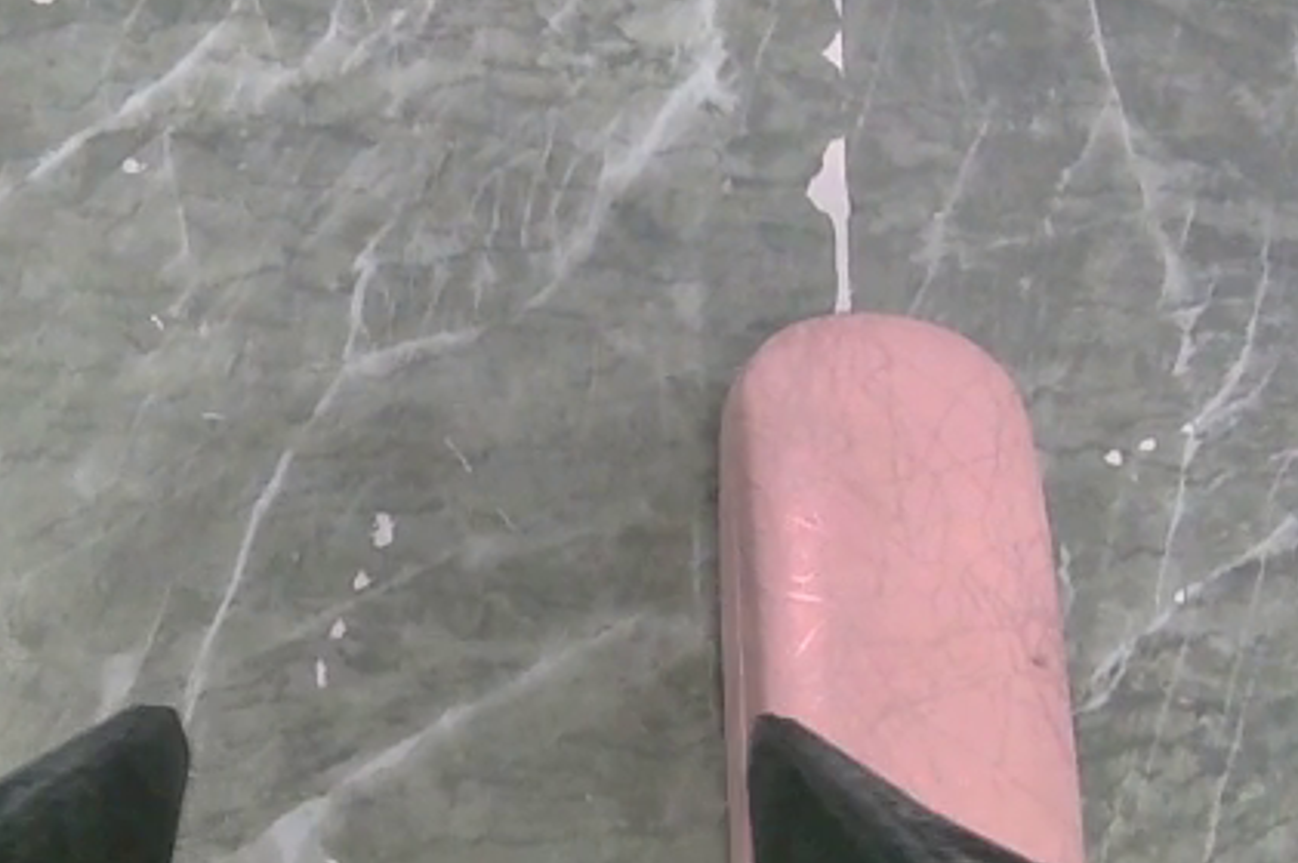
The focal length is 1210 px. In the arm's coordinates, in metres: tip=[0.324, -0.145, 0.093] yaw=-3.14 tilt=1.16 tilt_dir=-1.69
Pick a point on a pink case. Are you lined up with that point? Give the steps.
Pink case: at (889, 577)
Spot straight below the gripper: (412, 814)
Error right in the picture ~ 0.081 m
Error up in the picture ~ 0.043 m
Picture right, in the arm's axes = (cos(yaw), sin(yaw)) = (cos(-3.14), sin(-3.14)) = (-1.000, -0.002)
Picture up, in the arm's axes = (-sin(yaw), cos(yaw)) = (0.002, -1.000)
Move = error right * picture right + error up * picture up = 0.081 * (-1.000, -0.002) + 0.043 * (0.002, -1.000) = (-0.081, -0.043) m
New position = tip + move = (0.324, -0.145) + (-0.081, -0.043) = (0.243, -0.188) m
Length of the move = sqrt((-0.081)**2 + (-0.043)**2) = 0.092 m
Lined up (within 0.02 m)? 0.092 >= 0.02, so no
